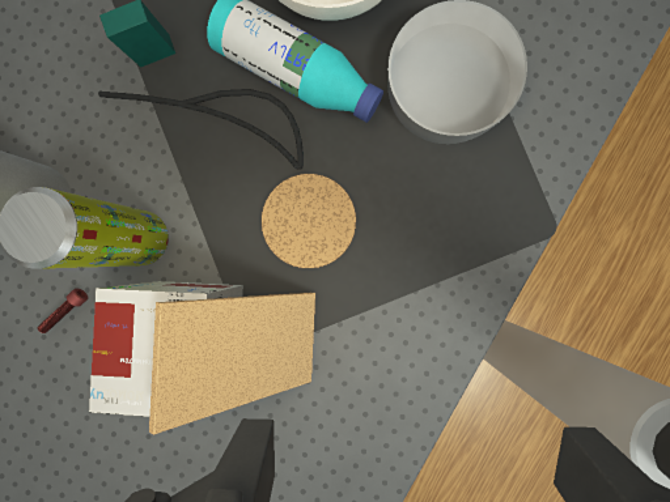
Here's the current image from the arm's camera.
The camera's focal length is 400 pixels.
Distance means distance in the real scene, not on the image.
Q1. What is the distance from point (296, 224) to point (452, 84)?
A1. 19.3 centimeters

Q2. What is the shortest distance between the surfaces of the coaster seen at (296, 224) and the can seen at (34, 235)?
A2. 9.1 centimeters

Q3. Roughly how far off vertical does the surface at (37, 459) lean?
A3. 90 degrees

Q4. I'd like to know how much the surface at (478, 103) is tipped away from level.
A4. 0 degrees

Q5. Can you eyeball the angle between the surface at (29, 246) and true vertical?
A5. 90 degrees

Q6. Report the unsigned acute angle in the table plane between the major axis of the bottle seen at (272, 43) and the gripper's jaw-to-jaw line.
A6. 29 degrees

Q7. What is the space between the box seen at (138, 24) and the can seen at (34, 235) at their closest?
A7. 14.0 centimeters

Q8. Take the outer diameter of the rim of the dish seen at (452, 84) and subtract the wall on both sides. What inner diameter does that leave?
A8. 11.3 centimeters

